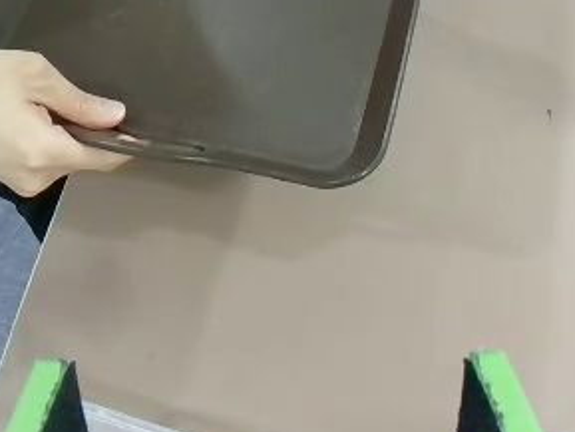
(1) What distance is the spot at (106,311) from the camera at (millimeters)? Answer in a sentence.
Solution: I'd estimate 571 mm.
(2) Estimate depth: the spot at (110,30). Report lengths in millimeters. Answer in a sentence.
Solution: Its depth is about 475 mm.
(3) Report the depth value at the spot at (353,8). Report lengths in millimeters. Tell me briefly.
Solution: 466 mm.
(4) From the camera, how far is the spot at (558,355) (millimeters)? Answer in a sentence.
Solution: Its depth is about 557 mm.
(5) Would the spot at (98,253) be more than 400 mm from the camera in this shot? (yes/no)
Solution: yes
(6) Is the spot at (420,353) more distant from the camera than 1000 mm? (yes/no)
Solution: no
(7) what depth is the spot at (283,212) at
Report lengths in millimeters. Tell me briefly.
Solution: Maybe 602 mm.
